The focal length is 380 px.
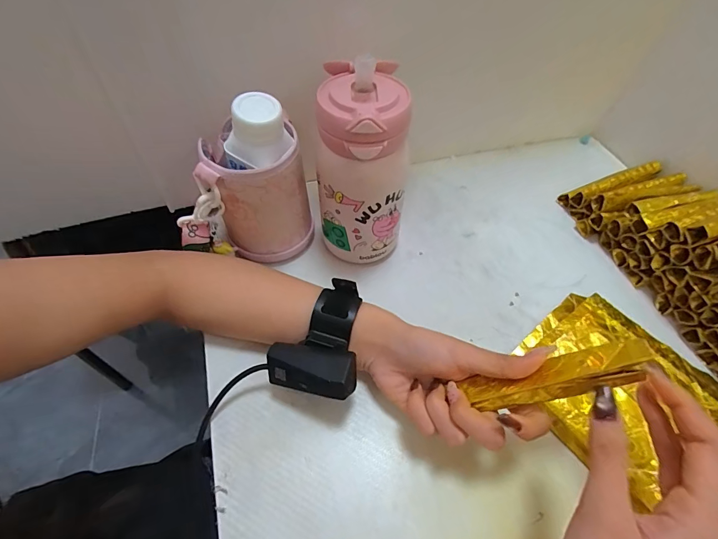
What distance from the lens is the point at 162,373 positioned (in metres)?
1.211

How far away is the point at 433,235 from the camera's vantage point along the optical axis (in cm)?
43.5

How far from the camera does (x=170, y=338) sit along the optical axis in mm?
1203

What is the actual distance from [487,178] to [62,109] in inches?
18.34

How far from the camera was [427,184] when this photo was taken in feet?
1.580

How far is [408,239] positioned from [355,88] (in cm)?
17.8

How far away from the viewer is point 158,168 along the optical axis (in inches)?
17.00

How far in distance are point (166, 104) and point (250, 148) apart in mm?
108

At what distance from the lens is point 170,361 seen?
1209 millimetres

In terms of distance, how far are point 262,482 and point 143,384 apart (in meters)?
1.112

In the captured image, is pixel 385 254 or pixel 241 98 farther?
pixel 385 254

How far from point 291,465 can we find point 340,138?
0.838ft

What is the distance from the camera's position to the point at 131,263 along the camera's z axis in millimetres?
322

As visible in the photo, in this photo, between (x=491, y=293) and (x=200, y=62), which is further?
(x=491, y=293)

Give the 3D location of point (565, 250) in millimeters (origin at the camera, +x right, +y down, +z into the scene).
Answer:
(234, -22, 429)

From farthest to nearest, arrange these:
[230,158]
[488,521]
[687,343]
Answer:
[687,343] > [230,158] > [488,521]

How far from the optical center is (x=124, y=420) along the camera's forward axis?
3.255 ft

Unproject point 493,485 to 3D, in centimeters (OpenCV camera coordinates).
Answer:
(10.2, 16.3, 28.5)

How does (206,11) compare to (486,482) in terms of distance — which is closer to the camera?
(206,11)

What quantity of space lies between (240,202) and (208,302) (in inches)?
3.59

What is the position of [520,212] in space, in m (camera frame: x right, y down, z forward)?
(0.197, -0.070, 0.462)

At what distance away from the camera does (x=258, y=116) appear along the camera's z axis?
11.56 inches

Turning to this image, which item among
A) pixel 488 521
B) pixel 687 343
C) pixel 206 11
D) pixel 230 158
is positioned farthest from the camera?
pixel 687 343
